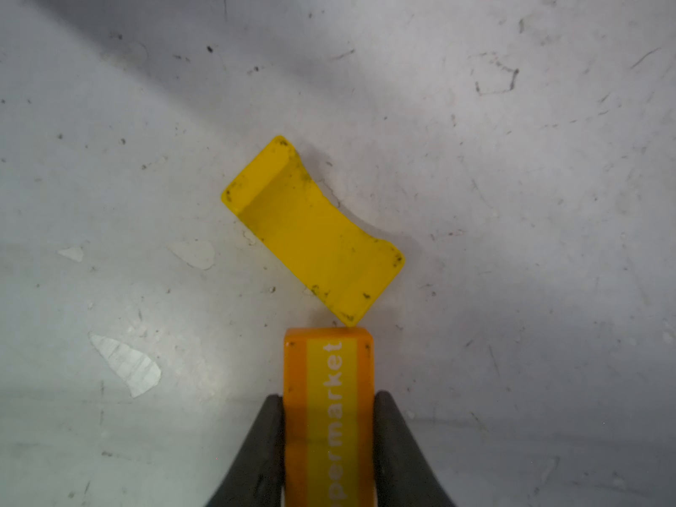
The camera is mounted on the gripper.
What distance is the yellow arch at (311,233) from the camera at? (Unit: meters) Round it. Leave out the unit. 0.11
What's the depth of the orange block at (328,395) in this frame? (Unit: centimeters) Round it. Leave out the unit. 9
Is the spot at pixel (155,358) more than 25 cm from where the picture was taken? No
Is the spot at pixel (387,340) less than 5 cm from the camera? No
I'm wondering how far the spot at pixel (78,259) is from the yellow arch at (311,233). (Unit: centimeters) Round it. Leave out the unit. 9
